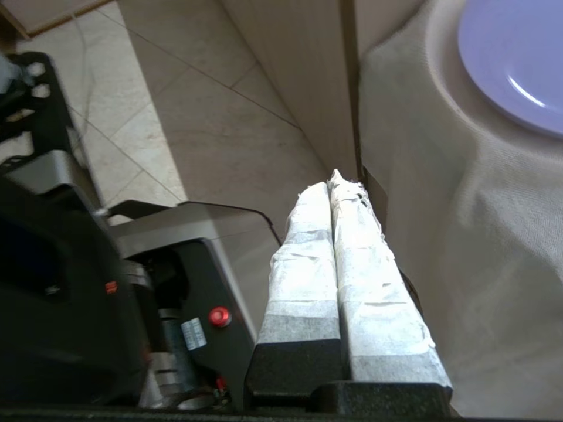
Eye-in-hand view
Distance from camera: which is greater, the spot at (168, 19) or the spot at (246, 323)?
The spot at (168, 19).
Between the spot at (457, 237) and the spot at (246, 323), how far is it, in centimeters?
About 29.9cm.
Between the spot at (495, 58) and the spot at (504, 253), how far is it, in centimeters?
About 16.8cm.
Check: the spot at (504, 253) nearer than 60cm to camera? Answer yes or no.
Yes.
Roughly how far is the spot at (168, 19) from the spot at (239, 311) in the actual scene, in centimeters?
About 116.5cm.
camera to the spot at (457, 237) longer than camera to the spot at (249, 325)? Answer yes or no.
No.
